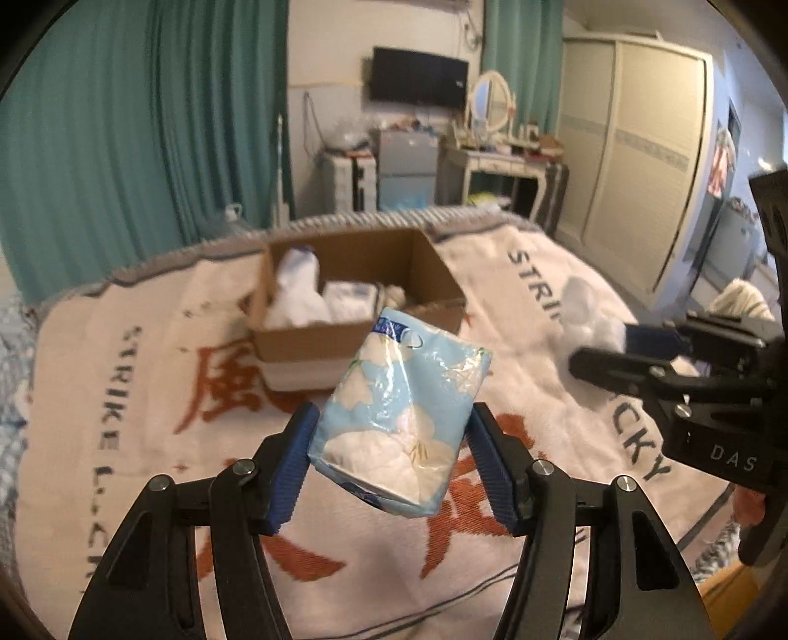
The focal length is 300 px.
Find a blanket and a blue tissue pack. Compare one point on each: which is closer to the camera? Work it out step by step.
Blanket: pixel (148, 381), depth: about 32.8 cm
Blue tissue pack: pixel (389, 432), depth: about 10.8 cm
Compare the depths: 10.8 < 32.8
Answer: blue tissue pack
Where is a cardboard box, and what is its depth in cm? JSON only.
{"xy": [313, 356], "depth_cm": 28.5}
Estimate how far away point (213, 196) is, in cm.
176.2
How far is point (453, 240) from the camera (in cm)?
60.0
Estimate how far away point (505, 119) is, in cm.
188.4
